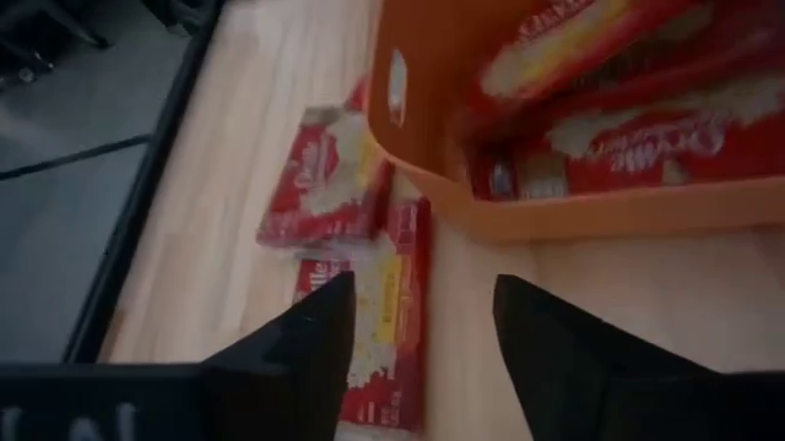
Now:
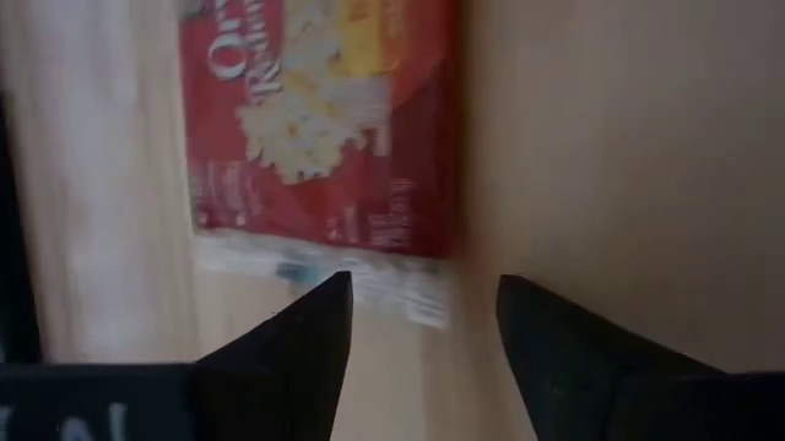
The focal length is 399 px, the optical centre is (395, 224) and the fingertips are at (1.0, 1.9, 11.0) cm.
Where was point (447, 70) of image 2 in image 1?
[419, 346]
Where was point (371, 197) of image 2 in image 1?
[383, 399]
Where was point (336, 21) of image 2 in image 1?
[377, 321]
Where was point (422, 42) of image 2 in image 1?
[414, 336]
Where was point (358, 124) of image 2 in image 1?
[380, 364]
